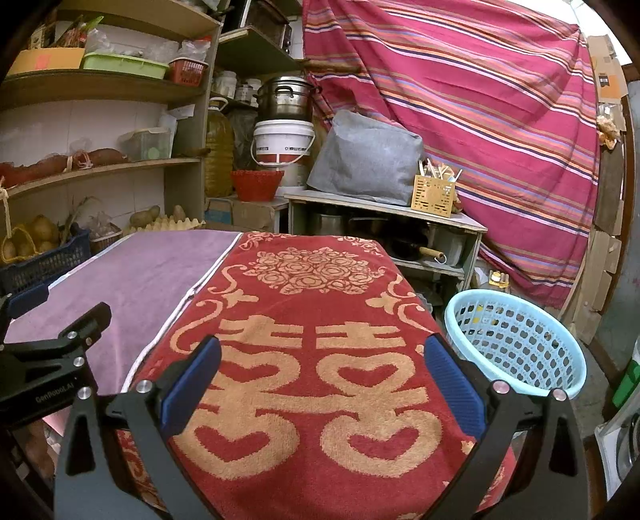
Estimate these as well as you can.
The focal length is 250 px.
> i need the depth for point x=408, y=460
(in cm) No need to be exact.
About 13 cm from the camera.
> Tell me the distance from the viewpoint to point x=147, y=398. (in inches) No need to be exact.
The camera is 2 in from point x=147, y=398.
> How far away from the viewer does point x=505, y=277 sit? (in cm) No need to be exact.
Looks like 107 cm.
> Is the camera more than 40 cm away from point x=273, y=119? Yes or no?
Yes
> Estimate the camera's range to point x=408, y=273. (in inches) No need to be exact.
Somewhere near 45 in.
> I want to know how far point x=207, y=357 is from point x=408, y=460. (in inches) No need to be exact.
About 6 in.
